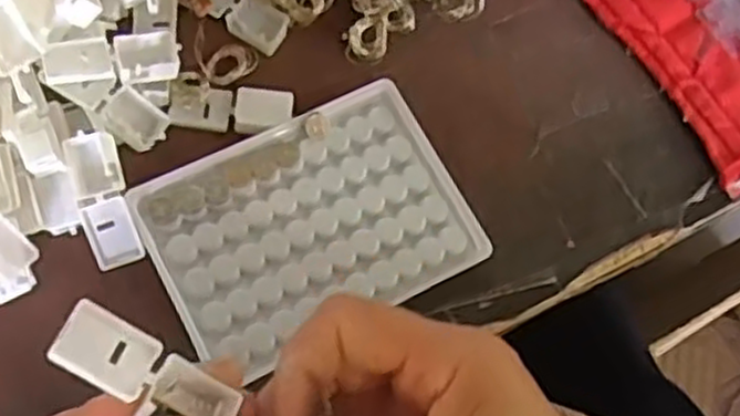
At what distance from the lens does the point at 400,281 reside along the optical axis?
356mm

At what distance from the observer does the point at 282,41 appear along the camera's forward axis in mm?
391

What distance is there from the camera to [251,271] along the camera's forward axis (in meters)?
0.350

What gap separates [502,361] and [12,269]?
193 millimetres

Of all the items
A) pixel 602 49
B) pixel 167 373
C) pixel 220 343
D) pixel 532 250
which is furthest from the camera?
pixel 602 49

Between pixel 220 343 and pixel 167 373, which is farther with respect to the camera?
pixel 220 343

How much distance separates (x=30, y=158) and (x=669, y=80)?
11.54 inches

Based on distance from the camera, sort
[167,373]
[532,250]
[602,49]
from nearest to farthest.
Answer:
[167,373] < [532,250] < [602,49]

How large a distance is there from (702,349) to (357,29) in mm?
781

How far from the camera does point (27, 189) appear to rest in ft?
1.109

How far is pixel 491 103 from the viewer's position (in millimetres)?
399

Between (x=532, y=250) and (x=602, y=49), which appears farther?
(x=602, y=49)

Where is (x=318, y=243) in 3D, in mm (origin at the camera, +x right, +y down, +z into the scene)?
(-22, 15, 357)

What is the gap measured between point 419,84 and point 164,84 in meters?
0.117

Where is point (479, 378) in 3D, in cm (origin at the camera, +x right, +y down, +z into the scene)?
(3.2, 5.0, 24.8)

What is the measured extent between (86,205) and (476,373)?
0.595 feet

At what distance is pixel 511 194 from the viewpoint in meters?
0.380

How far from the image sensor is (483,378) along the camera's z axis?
24.9 cm

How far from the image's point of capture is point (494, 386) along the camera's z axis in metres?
0.250

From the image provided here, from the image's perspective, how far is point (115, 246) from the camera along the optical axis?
0.344m

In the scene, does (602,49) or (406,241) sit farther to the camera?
(602,49)

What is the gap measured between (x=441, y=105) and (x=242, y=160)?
0.099 m

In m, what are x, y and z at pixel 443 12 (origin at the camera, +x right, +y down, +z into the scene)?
(0.035, -0.093, 0.401)
